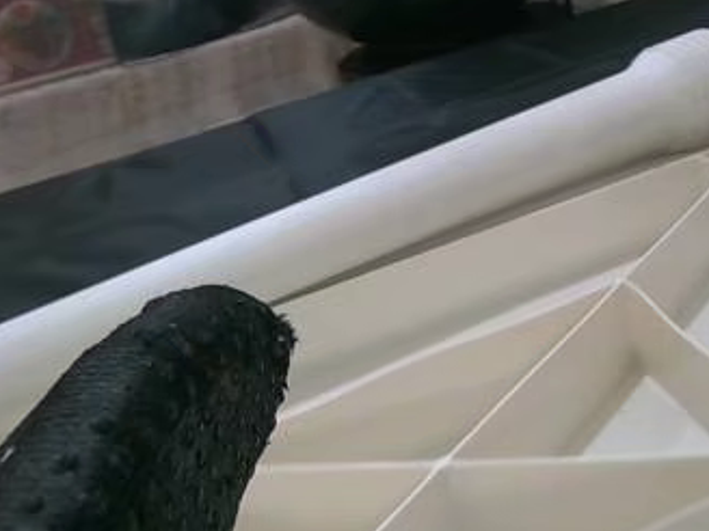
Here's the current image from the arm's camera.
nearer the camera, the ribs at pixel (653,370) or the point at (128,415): the point at (128,415)
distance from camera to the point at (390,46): 0.943 metres
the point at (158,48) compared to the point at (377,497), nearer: the point at (377,497)
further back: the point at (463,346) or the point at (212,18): the point at (212,18)
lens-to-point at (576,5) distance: 1.038 metres
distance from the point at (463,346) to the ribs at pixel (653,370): 0.062 metres
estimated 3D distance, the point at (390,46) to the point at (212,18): 0.351 metres
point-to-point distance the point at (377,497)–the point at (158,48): 1.014 metres
